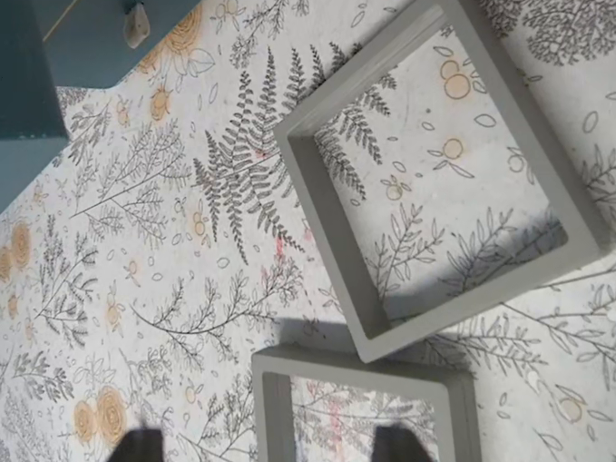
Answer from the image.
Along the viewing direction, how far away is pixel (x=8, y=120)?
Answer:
16.3 cm
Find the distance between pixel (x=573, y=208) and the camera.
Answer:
20.9 cm
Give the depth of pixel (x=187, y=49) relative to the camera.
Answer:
36.6 cm
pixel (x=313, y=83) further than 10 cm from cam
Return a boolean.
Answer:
true
